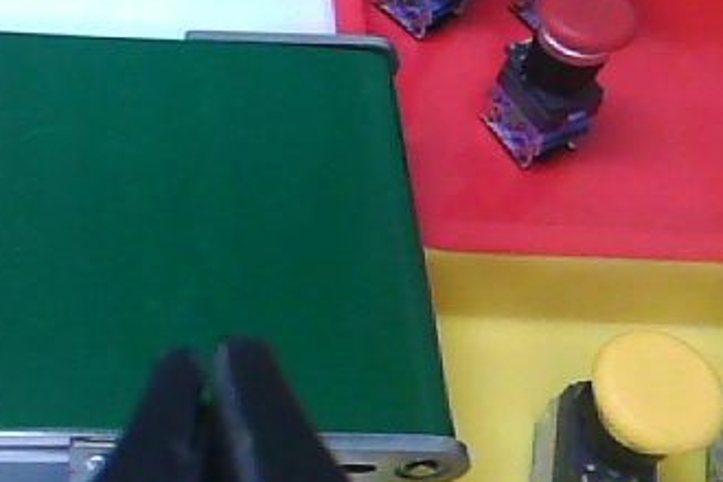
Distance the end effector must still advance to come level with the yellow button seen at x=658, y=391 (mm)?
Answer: 168 millimeters
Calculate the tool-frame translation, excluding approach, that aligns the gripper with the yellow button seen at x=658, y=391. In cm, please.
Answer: Right: 12.5 centimeters, down: 10.7 centimeters
